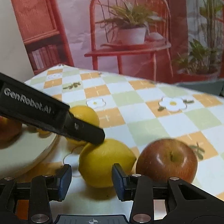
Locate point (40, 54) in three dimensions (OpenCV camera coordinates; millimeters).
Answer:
(-340, -288, 760)

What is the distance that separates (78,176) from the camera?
211 mm

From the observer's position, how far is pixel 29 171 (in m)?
0.221

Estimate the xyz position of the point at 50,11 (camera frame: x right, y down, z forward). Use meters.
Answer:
(-0.263, -0.470, 0.659)

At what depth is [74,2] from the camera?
2.173ft

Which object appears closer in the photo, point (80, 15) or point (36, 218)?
point (36, 218)

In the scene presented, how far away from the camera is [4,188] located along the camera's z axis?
6.9 cm

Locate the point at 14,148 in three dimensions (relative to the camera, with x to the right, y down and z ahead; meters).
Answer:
(-0.166, 0.060, 0.258)

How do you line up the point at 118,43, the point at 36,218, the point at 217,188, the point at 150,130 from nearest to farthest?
the point at 36,218 < the point at 217,188 < the point at 150,130 < the point at 118,43

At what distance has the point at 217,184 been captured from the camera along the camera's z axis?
0.173 metres

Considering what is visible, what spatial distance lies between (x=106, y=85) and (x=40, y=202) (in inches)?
14.78

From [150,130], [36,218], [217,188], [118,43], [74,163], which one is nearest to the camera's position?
[36,218]

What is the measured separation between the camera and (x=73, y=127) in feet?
0.477

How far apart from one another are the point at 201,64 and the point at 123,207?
1.023m

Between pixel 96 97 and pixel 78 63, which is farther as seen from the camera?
pixel 78 63

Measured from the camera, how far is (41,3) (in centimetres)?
62.7

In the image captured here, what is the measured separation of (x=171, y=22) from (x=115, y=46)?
0.336 m

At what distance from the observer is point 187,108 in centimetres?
31.1

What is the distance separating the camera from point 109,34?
784 mm

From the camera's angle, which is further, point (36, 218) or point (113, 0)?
point (113, 0)

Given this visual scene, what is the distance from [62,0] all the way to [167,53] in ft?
1.943

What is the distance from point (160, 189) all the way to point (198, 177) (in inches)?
5.42

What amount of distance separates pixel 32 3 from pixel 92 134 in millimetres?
766
